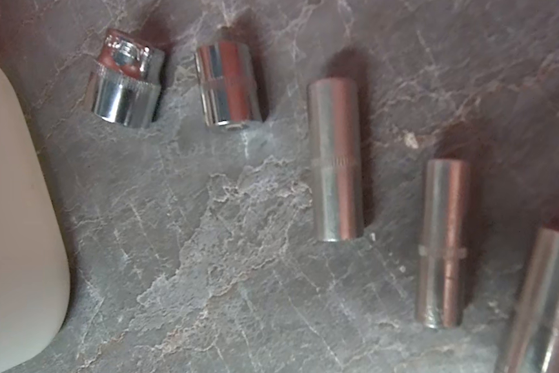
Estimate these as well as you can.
Query: Looking at the short socket near (x=225, y=62), how wide is it (millimeters)?
Result: 19 mm.
Query: What gripper opening do I need for the shiny socket near (x=333, y=92) (millimeters)?
Result: 16 mm.
Query: At what distance from the camera does the shiny socket near (x=333, y=92) appear (millimeters)?
Result: 136 mm.
Query: please estimate depth for the slim chrome socket near (x=449, y=175)
I need it in millimeters.
Result: 127 mm.
